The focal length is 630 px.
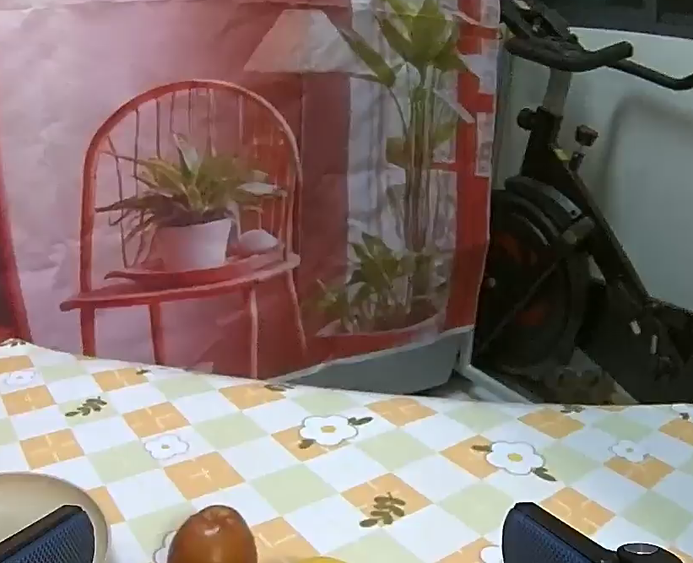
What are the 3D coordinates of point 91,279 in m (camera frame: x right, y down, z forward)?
(-0.427, -0.010, 1.001)

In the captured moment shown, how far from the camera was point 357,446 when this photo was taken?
57.1 cm

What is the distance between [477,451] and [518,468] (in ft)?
0.144

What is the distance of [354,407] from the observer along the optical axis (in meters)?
0.640

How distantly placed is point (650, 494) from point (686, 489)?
43 millimetres

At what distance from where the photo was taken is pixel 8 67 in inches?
32.37

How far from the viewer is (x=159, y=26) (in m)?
0.942

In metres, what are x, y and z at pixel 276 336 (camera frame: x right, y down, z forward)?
(-0.140, 0.109, 1.247)

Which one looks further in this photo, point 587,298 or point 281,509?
point 587,298

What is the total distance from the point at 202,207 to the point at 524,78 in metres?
0.871

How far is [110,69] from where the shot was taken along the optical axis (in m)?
0.918

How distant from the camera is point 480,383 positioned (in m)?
1.584

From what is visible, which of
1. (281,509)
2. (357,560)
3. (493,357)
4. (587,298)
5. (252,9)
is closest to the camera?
(357,560)

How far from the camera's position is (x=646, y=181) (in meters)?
1.484

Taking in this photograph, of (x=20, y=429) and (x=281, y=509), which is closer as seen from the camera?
(x=281, y=509)

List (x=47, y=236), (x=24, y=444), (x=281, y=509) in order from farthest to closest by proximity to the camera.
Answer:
(x=47, y=236) → (x=24, y=444) → (x=281, y=509)

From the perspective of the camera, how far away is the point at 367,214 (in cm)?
129.0

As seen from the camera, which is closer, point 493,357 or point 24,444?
point 24,444

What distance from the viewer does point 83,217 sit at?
0.965 metres

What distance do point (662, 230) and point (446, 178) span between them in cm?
59.1

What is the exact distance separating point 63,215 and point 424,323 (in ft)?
2.780

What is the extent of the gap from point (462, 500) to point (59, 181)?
77.8cm

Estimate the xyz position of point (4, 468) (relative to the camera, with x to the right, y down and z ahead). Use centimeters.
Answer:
(-31.7, 16.7, 50.4)
